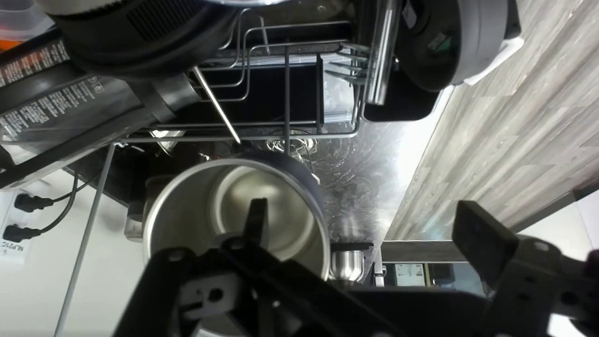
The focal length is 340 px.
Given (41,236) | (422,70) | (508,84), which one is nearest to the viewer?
(422,70)

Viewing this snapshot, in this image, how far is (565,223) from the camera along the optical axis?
3.314m

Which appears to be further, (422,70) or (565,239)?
(565,239)

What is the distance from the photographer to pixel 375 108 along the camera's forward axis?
11.55 inches

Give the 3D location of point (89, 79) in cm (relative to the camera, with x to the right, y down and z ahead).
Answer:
(-15.0, -6.4, 24.4)

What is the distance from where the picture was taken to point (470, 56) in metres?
0.156

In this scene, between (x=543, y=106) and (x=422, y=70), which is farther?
(x=543, y=106)

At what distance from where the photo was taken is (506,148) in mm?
2511

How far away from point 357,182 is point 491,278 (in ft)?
2.397

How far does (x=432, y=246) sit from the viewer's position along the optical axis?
4.971 meters

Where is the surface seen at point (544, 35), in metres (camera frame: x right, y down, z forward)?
(1.110, -0.612, 1.562)

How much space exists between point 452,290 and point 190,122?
0.294m

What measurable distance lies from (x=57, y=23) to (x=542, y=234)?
4414 millimetres

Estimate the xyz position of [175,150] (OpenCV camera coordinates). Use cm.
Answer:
(-20.4, -3.3, 56.5)

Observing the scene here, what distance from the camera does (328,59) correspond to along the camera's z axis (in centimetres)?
35.2

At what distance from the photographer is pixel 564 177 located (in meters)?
2.924

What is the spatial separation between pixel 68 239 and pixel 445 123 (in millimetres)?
2192

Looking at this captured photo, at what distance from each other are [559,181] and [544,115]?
1.220m

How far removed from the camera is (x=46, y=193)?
1.711ft

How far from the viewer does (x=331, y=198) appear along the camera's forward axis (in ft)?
3.184

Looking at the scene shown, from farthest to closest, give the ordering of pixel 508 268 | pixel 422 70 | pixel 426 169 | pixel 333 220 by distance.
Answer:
pixel 426 169, pixel 333 220, pixel 422 70, pixel 508 268

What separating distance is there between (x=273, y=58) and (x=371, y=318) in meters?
0.319

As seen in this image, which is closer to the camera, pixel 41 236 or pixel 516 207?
pixel 41 236
